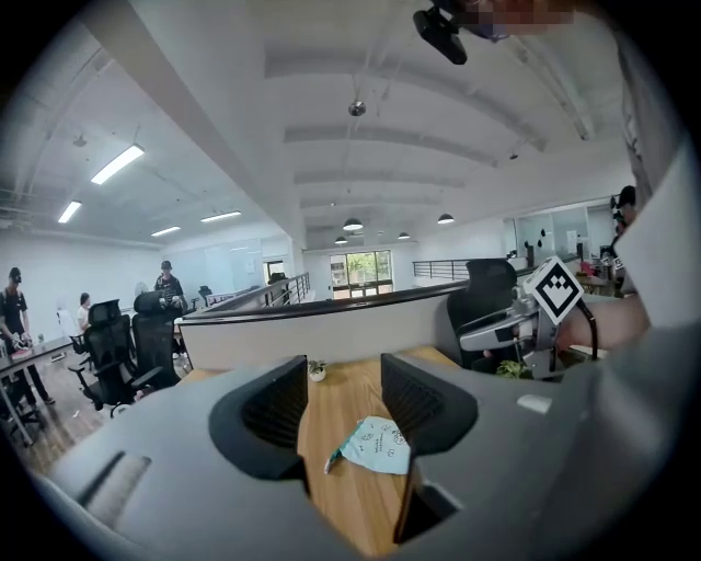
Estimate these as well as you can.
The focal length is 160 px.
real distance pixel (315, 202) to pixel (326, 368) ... 5.70 m
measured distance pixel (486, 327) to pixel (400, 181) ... 5.28 m
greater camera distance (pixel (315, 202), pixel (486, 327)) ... Pixel (315, 202)
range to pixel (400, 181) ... 4.36 m
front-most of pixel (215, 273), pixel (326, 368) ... Pixel (326, 368)
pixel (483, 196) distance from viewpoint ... 4.10 m
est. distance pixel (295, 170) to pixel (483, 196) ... 5.73 m
